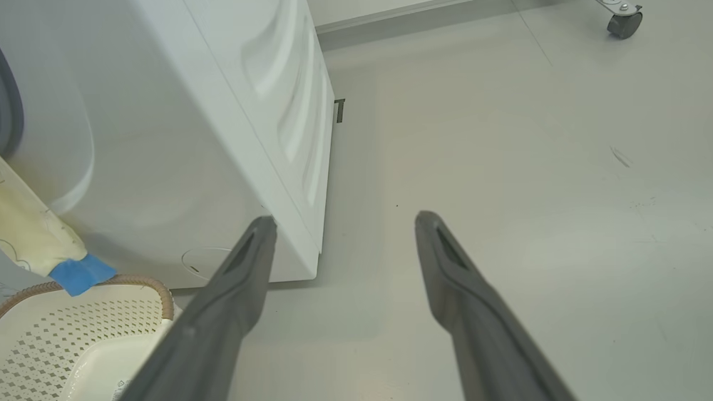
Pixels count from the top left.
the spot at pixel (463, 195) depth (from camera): 56.1 centimeters.
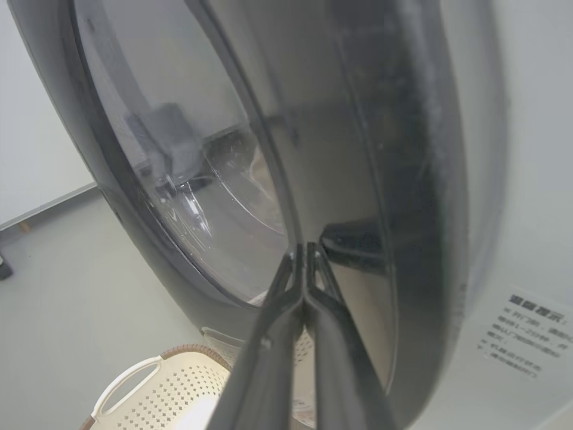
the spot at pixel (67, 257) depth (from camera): 90.3 centimeters.
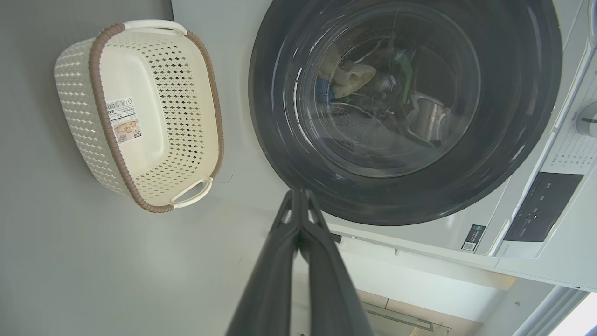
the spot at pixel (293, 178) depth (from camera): 47.3 centimeters.
